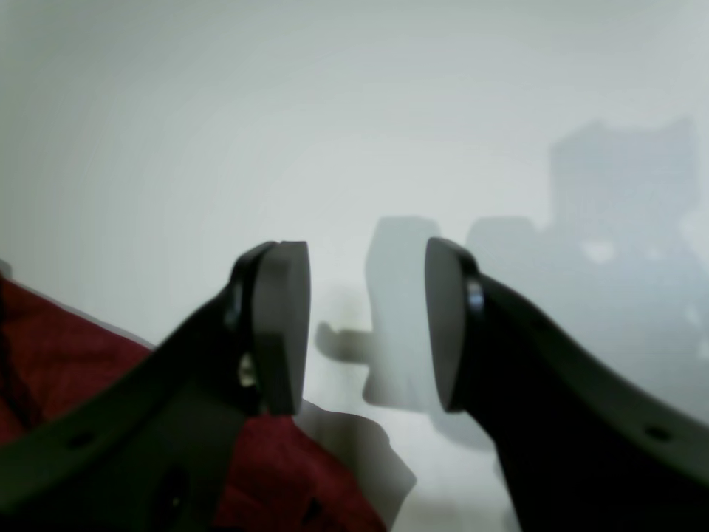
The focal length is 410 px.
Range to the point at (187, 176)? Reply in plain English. 22.5 cm or so.
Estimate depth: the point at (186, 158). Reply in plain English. I'd estimate 22.7 cm.
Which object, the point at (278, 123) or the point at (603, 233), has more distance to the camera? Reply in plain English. The point at (278, 123) lies farther out.
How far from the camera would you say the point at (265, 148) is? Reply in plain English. Roughly 21.7 cm.
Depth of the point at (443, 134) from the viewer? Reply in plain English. The camera is 19.7 cm from the point at (443, 134).
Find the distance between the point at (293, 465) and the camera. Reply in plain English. 17.9 cm.
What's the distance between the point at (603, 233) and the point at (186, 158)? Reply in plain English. It comes to 21.6 cm.
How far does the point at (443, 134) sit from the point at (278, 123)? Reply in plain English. Around 8.7 cm, point to point.
